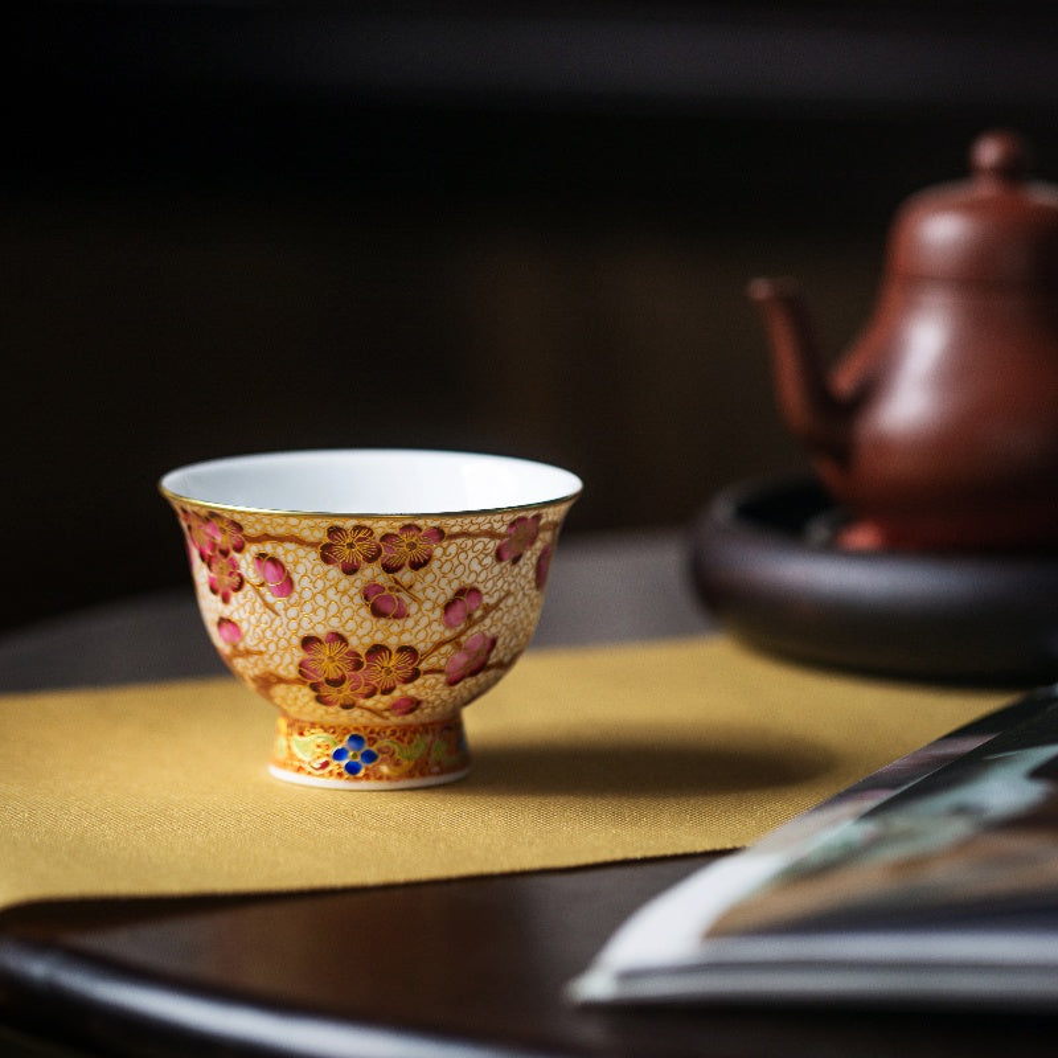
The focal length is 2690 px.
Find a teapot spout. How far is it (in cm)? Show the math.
Location: (800, 372)
Endpoints: (767, 279), (832, 459)
Apparent size = √((832 - 767)² + (459 - 279)²) = 191 px
Physical size ≈ 4.3 cm
Distance = focal length × physical size / apparent size = 2690 × 4.3 / 191 = 60.6 cm
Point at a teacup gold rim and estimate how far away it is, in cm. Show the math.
Location: (376, 516)
Endpoints: (162, 492), (582, 492)
Apparent size = 582 - 162 = 420 px
Physical size ≈ 7.5 cm
Distance = focal length × physical size / apparent size = 2690 × 7.5 / 420 = 48.0 cm
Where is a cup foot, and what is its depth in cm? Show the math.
Location: (369, 754)
Endpoints: (274, 754), (467, 754)
Apparent size = 467 - 274 = 193 px
Physical size ≈ 3.5 cm
Distance = focal length × physical size / apparent size = 2690 × 3.5 / 193 = 48.8 cm
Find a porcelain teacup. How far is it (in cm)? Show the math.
Location: (369, 595)
Endpoints: (199, 599), (544, 587)
Apparent size = √((544 - 199)² + (599 - 587)²) = 345 px
Physical size ≈ 6.1 cm
Distance = focal length × physical size / apparent size = 2690 × 6.1 / 345 = 47.6 cm
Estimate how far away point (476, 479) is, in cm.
51.8
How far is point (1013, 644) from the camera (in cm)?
56.3
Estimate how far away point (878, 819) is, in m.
0.411
